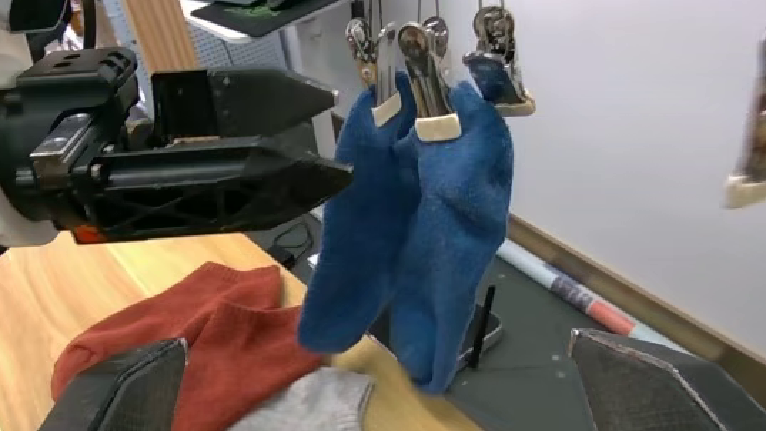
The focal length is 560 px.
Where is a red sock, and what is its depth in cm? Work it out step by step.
Position in the image: (180, 311)
Edge pixels: (54, 370), (277, 268)
Apparent span = √((277 − 54)² + (370 − 268)²) = 245 px
Actual span ≈ 18.3 cm
Depth = focal length × actual span / apparent span = 560 × 18.3 / 245 = 41.8 cm
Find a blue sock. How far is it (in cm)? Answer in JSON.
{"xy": [460, 226], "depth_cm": 27.8}
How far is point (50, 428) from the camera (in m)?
0.069
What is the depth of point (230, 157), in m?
0.154
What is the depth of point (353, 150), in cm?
27.9
